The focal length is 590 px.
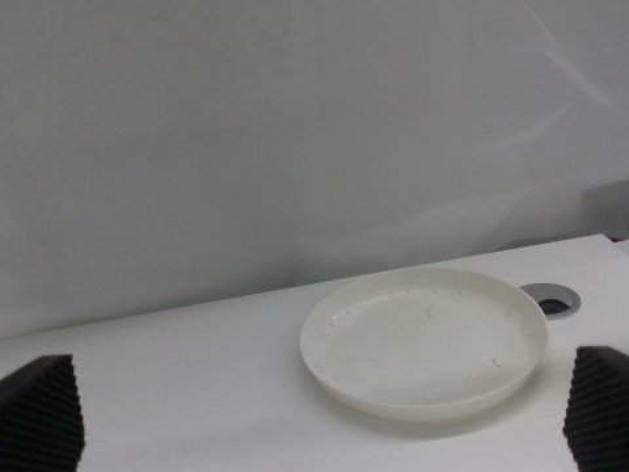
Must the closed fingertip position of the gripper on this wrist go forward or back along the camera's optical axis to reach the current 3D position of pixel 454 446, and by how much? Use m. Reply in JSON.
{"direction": "forward", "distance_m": 0.243}

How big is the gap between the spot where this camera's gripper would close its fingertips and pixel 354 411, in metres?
0.30

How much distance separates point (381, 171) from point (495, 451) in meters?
0.29

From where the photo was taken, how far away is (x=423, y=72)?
0.54 metres

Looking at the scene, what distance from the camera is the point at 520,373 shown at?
0.41 meters

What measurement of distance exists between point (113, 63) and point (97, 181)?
107mm

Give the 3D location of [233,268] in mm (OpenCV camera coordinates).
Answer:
(-81, 32, 593)

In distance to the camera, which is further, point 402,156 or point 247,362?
point 402,156

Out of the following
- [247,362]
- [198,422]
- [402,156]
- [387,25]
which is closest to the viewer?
[198,422]

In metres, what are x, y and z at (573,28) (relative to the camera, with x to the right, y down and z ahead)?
(0.237, -0.191, 0.555)

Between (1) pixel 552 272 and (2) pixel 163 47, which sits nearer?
(2) pixel 163 47

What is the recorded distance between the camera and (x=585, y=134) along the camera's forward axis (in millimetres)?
602

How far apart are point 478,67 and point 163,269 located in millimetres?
355

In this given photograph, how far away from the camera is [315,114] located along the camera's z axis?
54.1 centimetres

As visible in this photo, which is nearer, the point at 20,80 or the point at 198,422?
the point at 198,422

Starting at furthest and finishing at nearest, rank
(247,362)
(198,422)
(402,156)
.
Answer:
(402,156)
(247,362)
(198,422)

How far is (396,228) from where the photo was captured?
60.5 cm

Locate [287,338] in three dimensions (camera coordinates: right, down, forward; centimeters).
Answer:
(-2.3, 8.7, 50.1)

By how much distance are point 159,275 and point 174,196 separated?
0.09 metres

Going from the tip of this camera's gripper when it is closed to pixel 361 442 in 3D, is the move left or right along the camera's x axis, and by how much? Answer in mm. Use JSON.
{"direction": "right", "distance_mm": 26}

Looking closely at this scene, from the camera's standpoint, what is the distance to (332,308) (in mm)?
507

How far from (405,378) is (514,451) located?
0.297ft

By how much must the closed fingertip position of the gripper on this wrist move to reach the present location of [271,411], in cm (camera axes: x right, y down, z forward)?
(-3.4, 9.1, 29.9)

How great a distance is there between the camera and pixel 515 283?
528 millimetres

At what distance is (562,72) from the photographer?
0.57 meters

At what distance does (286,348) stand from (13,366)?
252 millimetres

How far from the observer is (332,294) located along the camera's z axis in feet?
1.69
